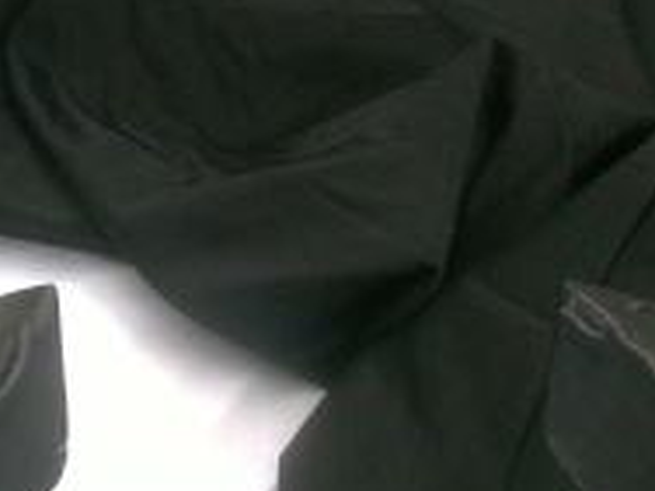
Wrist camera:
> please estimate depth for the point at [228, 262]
14.4 cm
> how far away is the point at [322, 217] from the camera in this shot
14.7 cm
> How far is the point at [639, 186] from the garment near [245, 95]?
9.3 cm
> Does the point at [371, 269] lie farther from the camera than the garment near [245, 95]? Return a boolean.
False
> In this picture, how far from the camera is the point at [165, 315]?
16.1 cm
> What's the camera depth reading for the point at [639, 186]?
17.2 cm
